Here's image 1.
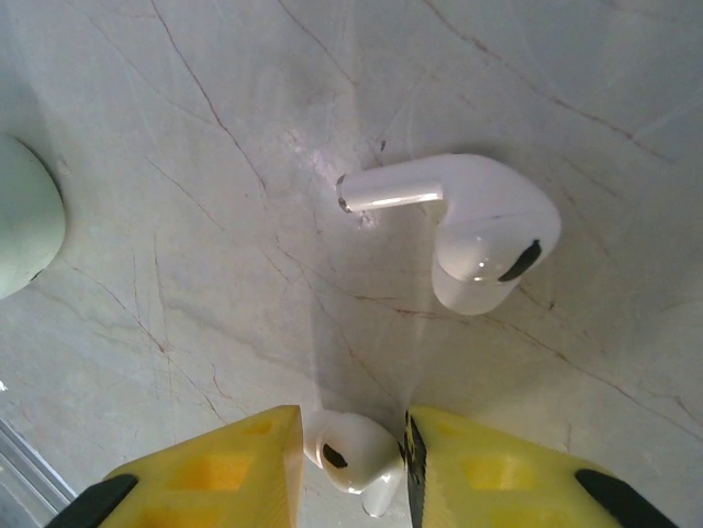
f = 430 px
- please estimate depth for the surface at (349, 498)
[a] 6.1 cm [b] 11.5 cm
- b
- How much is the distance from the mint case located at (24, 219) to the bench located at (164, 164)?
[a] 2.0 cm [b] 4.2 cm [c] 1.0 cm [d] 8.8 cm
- b
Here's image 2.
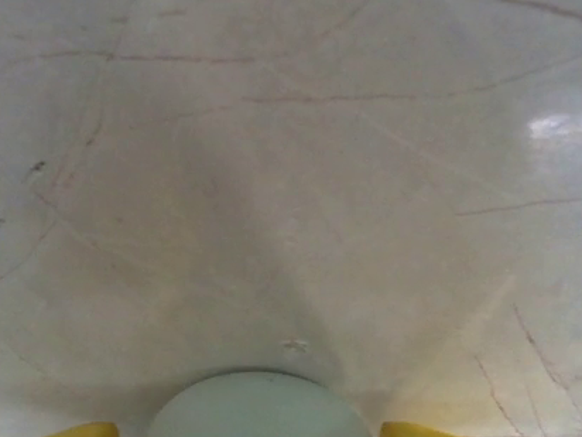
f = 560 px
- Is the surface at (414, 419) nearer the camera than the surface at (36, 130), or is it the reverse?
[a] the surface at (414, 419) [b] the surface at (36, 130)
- b
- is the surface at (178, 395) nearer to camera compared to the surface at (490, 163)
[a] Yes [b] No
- b
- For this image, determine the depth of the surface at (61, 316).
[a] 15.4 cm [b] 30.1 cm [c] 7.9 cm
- c
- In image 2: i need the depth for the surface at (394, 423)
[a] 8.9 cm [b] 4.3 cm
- a
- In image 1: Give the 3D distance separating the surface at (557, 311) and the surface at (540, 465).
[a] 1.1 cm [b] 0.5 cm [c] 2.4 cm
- c
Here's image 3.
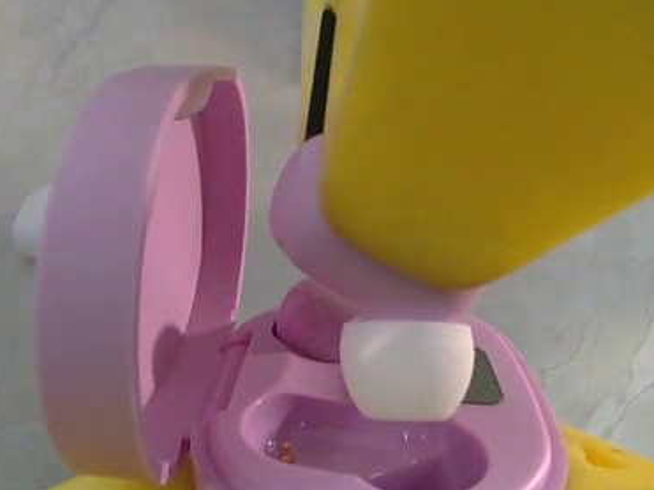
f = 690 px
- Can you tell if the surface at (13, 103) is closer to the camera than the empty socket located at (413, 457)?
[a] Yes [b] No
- b
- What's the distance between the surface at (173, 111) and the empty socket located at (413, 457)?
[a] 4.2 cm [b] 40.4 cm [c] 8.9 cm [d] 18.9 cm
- a
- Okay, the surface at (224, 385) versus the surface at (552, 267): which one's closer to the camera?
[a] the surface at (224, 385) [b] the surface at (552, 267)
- a
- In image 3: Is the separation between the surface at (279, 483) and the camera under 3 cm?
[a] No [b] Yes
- a
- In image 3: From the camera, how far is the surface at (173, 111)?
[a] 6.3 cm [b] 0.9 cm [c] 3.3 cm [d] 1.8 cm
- a
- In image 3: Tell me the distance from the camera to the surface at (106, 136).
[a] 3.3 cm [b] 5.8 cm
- b
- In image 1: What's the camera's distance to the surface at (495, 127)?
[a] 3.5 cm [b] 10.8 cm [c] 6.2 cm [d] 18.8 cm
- c
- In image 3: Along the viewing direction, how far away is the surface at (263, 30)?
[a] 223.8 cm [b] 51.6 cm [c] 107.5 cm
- b
